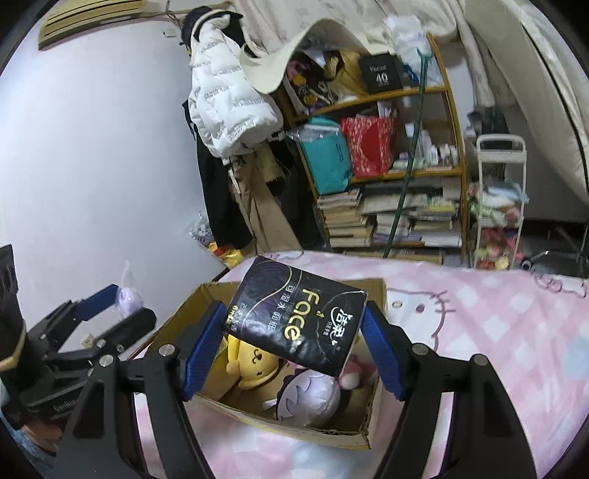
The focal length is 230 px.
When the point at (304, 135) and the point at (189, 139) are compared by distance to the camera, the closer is the point at (304, 135).
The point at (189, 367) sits 0.07 m from the camera.
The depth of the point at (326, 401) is 0.15 m.
